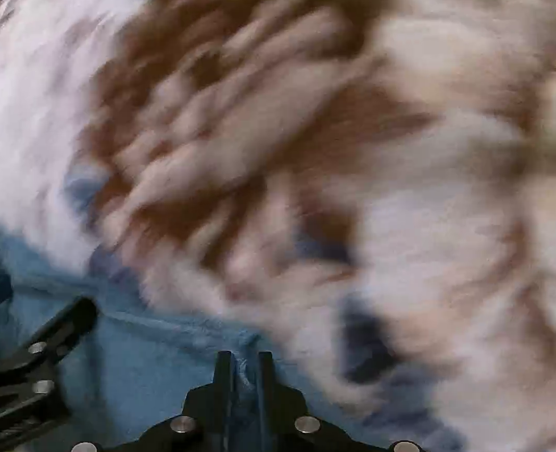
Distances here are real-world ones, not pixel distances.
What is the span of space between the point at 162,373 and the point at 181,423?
0.063 meters

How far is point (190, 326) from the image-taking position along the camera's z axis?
0.116 m

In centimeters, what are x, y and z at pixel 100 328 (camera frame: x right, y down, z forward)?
(-9.1, 5.0, 13.4)

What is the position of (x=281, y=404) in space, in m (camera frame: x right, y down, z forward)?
(0.002, 0.048, 0.075)

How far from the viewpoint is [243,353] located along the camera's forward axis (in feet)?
0.348

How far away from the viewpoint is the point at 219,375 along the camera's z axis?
0.289 feet

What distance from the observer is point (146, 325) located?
124 millimetres

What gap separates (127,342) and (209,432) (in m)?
0.084

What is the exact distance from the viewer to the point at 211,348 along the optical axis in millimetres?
112

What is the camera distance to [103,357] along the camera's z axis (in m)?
0.130

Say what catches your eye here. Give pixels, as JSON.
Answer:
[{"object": "floral blanket", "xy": [351, 133]}]

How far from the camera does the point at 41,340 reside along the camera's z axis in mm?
100

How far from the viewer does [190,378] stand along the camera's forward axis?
4.43 inches
